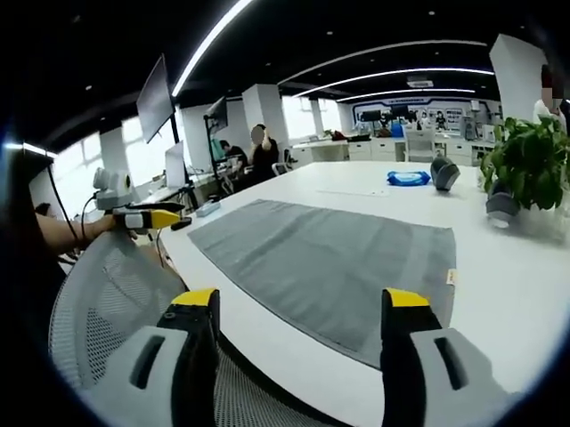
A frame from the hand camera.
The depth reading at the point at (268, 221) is 55.3 cm.
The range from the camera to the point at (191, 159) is 425.9 cm.
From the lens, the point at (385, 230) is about 38.8 cm away.
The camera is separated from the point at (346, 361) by 15.3 cm.
